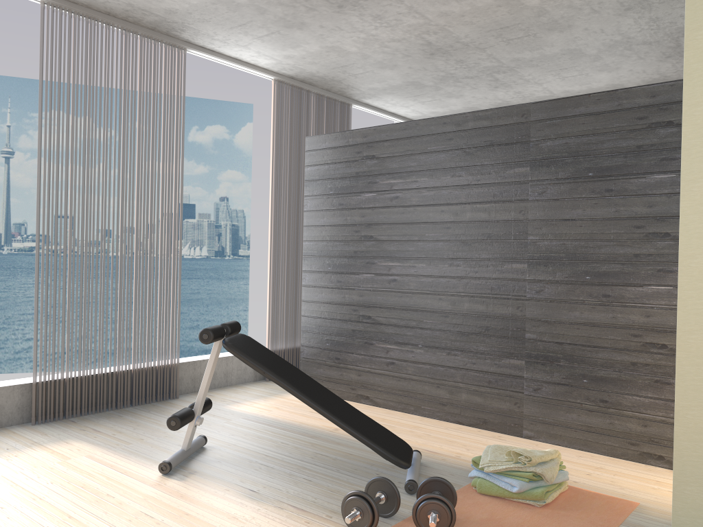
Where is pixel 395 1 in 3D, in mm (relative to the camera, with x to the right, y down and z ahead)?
(277, -1669, 3869)

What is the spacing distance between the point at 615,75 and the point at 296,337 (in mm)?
3686

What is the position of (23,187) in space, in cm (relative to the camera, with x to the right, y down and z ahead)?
(-1632, -378, 3030)

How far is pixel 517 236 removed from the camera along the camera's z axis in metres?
3.92

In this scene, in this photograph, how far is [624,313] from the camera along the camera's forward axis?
351 centimetres

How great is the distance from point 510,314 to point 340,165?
6.05 feet

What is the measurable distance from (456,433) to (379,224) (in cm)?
163

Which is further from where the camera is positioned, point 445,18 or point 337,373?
point 337,373

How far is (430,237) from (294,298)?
1849mm

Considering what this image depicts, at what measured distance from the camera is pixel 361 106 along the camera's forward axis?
251 inches

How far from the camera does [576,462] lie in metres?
3.43

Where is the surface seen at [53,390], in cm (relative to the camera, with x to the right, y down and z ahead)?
(-196, 84, 401)

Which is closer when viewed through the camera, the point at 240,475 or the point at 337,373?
the point at 240,475

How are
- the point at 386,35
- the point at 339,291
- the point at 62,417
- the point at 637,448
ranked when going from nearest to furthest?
1. the point at 637,448
2. the point at 62,417
3. the point at 386,35
4. the point at 339,291

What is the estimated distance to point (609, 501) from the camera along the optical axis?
286 centimetres

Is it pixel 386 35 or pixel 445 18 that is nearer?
pixel 445 18

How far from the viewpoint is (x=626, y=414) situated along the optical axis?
3.49 metres

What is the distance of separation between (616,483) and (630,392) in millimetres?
582

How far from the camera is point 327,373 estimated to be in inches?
195

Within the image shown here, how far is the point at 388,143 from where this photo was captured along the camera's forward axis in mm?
4587

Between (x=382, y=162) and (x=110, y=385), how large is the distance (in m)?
2.55

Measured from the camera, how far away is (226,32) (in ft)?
14.7

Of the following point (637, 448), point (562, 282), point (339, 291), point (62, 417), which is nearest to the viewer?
point (637, 448)
